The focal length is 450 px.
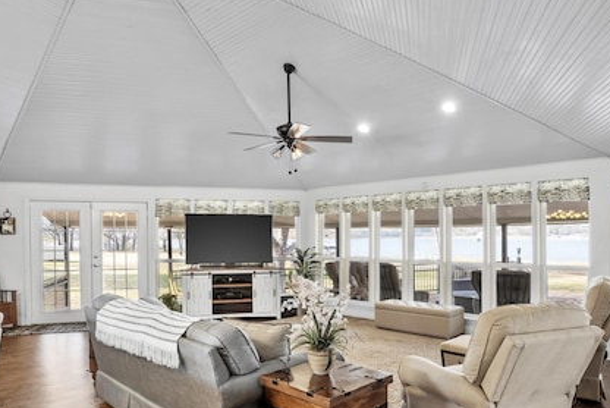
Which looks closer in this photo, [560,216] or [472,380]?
[472,380]

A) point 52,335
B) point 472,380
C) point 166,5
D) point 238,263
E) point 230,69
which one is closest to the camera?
point 472,380

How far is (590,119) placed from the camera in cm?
443

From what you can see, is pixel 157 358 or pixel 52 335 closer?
pixel 157 358

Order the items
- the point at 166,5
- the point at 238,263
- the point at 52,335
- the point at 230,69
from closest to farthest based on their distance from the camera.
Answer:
1. the point at 166,5
2. the point at 230,69
3. the point at 52,335
4. the point at 238,263

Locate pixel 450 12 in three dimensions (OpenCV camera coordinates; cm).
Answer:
(108, -141, 333)

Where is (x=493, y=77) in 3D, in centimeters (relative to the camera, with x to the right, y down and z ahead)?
(179, -119, 420)

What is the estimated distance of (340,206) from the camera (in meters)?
8.42

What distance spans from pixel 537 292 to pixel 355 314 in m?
3.18

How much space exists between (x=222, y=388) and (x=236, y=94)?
4.48m

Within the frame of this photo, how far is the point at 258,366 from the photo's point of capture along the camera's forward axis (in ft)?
9.17

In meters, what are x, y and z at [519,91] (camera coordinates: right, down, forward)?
(2.12, -1.10, 4.35)

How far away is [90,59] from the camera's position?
5389 mm

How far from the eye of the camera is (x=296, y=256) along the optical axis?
838cm

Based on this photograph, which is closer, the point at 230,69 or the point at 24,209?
the point at 230,69

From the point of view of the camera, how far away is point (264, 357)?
2.93m

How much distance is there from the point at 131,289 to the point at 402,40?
6.41 m

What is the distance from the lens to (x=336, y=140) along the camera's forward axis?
4.53 metres

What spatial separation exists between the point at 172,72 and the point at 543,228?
5260 millimetres

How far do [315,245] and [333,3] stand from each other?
222 inches

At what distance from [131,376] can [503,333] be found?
107 inches

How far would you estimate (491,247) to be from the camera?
255 inches

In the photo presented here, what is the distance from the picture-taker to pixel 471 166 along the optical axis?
21.3ft
